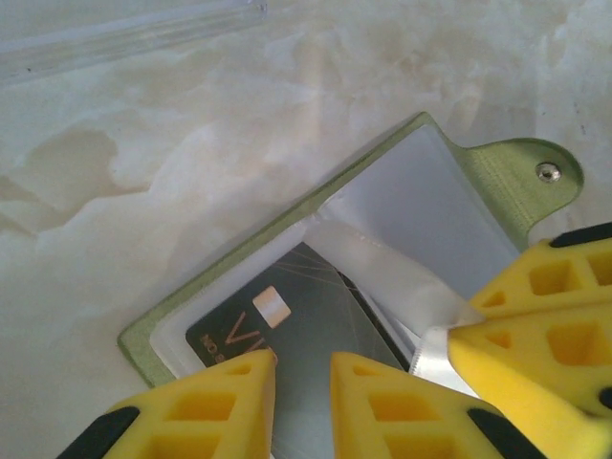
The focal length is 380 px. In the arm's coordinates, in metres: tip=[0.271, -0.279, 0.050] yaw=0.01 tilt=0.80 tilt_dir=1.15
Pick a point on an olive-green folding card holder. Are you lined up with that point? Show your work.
Olive-green folding card holder: at (507, 177)
Where the gripper would land, going straight down: (259, 359)
Gap right in the image ≈ 0.115 m
Gap up in the image ≈ 0.081 m
Image right, in the arm's axes = (cos(yaw), sin(yaw)) = (cos(0.01), sin(0.01)) = (1.000, 0.010)
Image up, in the arm's axes = (-sin(yaw), cos(yaw)) = (-0.010, 1.000)
Move = gap right × image right + gap up × image up = 0.115 × (1.000, 0.010) + 0.081 × (-0.010, 1.000) = (0.114, 0.082) m
Target = tip + move = (0.271, -0.279) + (0.114, 0.082) = (0.385, -0.197) m
Length of the move = √(0.114² + 0.082²) = 0.140 m
Lined up (within 0.02 m)? 0.140 ≥ 0.02, so no
